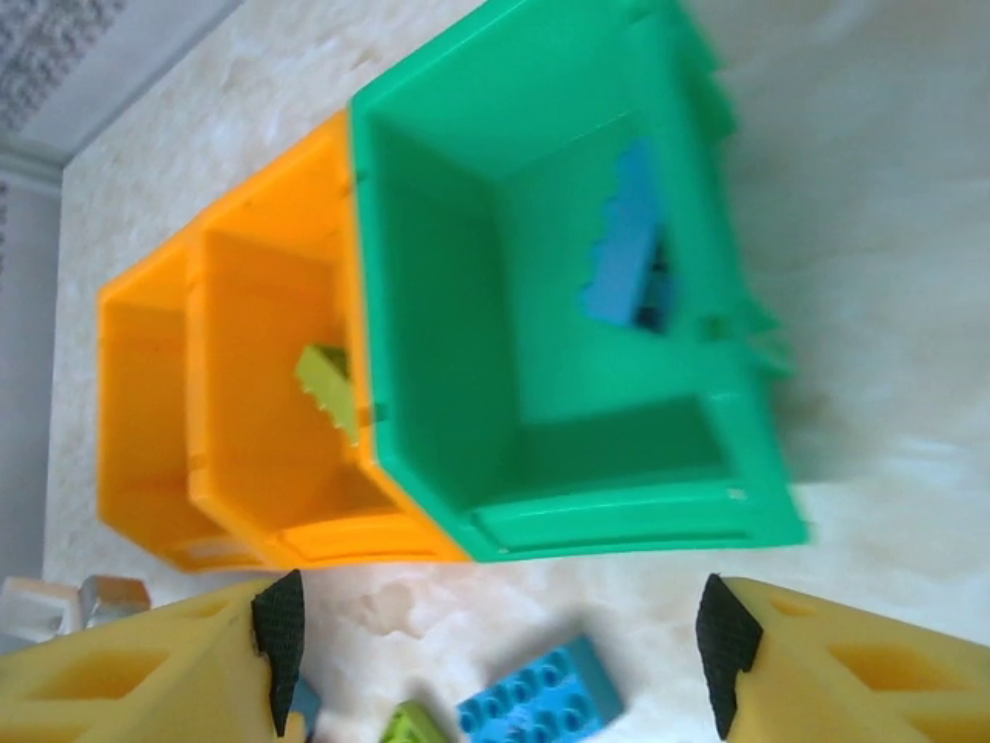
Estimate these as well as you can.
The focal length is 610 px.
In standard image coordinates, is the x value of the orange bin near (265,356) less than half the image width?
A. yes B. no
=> A
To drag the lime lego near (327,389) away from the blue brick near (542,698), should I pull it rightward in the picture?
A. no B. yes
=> A
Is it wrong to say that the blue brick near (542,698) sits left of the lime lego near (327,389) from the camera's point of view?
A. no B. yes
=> B
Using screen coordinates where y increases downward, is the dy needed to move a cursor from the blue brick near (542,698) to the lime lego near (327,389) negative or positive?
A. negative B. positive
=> A
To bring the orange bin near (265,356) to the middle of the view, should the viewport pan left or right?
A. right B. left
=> B
